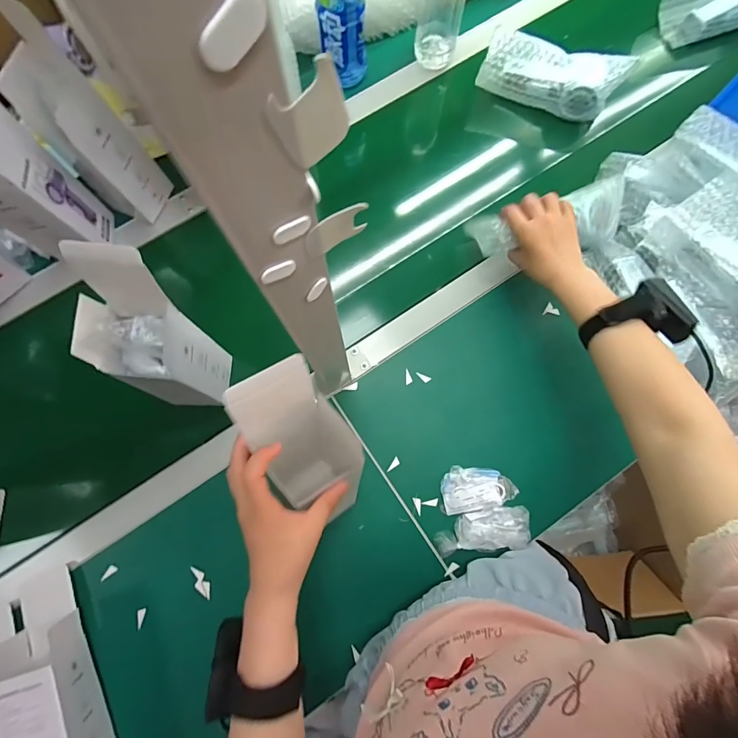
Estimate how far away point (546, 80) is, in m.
0.57
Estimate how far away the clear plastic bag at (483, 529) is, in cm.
48.3
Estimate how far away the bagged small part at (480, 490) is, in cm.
50.4
